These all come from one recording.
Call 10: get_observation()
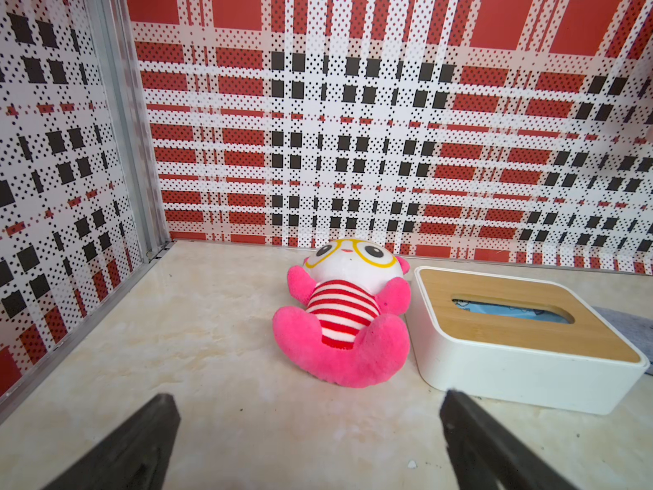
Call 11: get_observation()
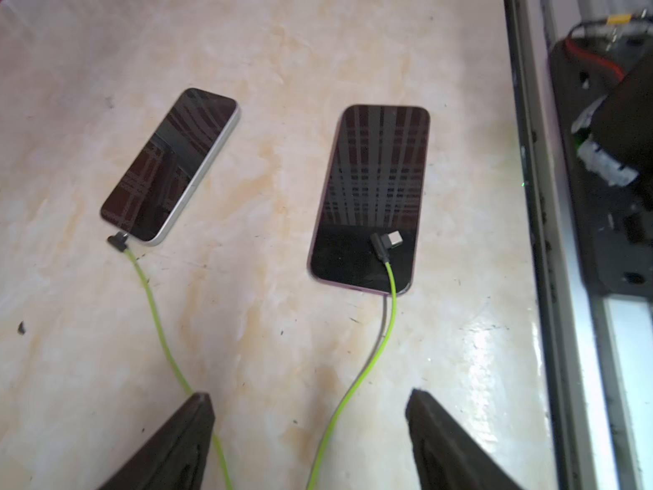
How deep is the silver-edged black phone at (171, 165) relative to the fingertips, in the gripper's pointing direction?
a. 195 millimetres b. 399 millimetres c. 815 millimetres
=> a. 195 millimetres
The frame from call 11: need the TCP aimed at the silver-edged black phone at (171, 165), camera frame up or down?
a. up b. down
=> a. up
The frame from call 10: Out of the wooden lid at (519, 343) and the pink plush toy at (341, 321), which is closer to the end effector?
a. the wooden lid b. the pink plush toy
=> b. the pink plush toy
